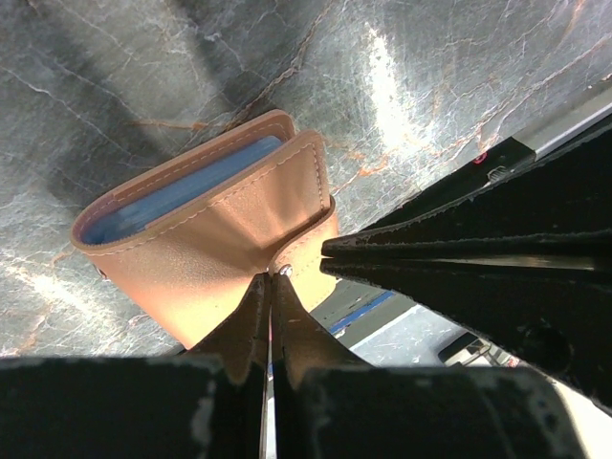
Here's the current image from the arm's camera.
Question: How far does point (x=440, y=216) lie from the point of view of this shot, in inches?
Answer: 3.9

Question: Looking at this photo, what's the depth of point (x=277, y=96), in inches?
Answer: 4.9

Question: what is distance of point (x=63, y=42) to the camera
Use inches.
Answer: 3.4

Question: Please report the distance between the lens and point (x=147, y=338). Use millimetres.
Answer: 184

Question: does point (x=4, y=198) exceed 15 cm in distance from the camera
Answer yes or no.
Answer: no

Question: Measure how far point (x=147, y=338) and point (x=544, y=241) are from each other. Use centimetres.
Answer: 16.4

